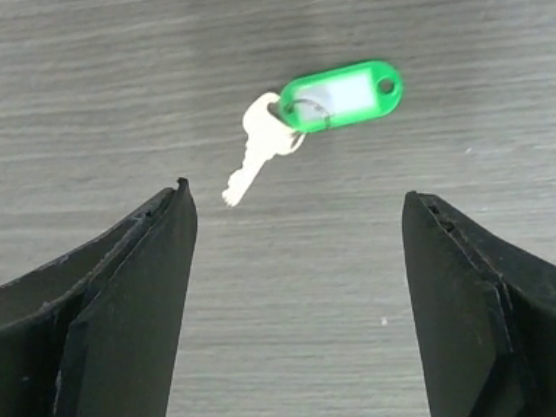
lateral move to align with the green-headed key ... right 2 cm
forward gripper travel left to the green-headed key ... 7 cm
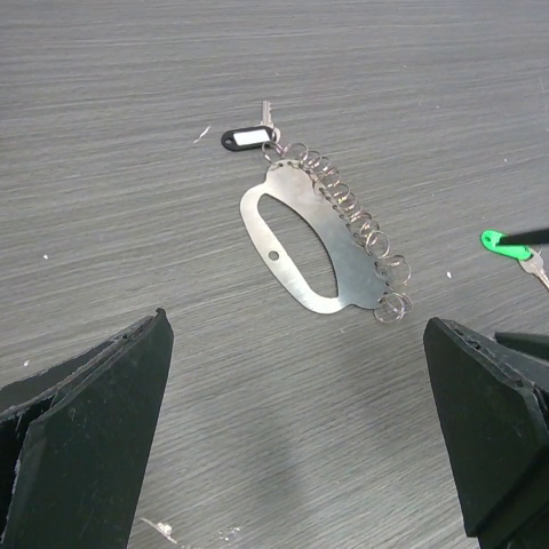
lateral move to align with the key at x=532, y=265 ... right 21 cm
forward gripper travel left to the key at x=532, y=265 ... 19 cm
